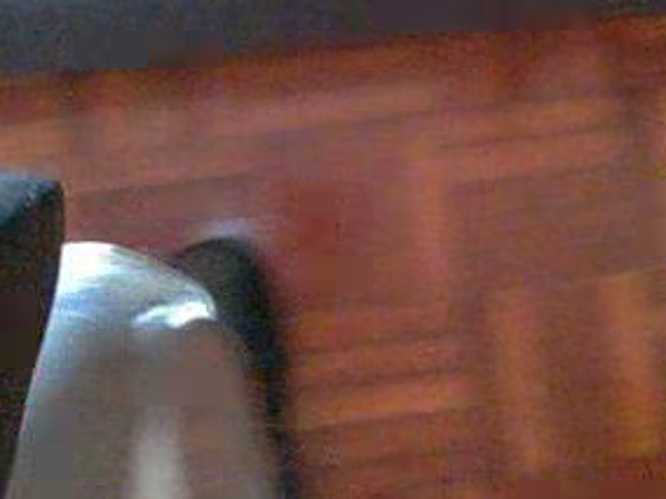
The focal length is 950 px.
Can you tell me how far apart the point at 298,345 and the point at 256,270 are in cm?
6.2

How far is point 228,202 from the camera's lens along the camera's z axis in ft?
2.184

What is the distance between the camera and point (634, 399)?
66.5 centimetres

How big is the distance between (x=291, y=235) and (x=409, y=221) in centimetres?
8.4

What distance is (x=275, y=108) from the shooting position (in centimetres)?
64.9

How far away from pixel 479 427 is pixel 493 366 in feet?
0.147

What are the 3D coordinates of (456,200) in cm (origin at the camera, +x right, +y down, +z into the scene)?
(8.7, -3.6, 65.8)

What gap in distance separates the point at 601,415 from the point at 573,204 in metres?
0.150

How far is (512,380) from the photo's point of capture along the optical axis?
26.33 inches

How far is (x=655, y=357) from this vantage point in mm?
662

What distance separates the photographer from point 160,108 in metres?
0.650

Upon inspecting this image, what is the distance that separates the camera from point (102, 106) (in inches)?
25.65

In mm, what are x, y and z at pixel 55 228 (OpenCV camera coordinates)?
(-29, -2, 100)

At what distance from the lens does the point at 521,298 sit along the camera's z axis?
66.4 centimetres

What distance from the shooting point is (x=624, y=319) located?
66.1cm

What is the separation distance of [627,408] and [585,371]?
40 mm

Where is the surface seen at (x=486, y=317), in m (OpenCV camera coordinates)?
(0.109, 0.047, 0.667)
